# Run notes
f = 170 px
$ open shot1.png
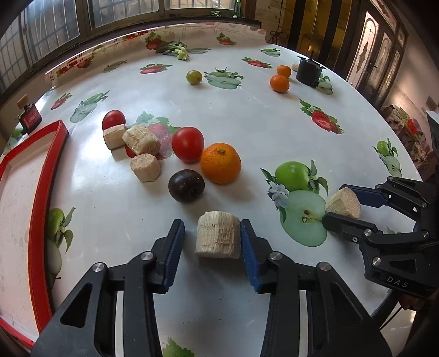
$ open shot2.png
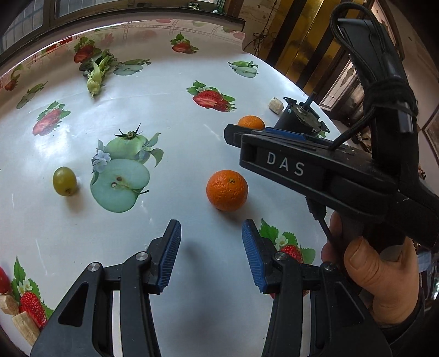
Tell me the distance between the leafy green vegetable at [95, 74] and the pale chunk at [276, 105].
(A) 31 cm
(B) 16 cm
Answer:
A
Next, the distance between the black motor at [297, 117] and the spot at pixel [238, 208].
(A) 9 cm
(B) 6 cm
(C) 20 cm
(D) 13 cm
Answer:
D
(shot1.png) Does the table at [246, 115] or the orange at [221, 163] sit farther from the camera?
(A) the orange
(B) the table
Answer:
B
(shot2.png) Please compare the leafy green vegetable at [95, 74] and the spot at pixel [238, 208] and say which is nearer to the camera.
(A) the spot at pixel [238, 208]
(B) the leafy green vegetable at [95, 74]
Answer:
A
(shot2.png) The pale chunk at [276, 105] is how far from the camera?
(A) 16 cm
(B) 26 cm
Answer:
B
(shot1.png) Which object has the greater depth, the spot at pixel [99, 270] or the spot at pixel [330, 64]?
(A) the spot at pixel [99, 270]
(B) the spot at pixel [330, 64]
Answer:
B
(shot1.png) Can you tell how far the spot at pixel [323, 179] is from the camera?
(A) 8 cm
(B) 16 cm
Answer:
B
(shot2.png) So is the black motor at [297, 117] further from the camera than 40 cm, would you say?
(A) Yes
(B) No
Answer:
B
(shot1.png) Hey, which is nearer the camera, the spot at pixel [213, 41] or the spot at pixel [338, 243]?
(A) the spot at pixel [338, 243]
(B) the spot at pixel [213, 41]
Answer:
A
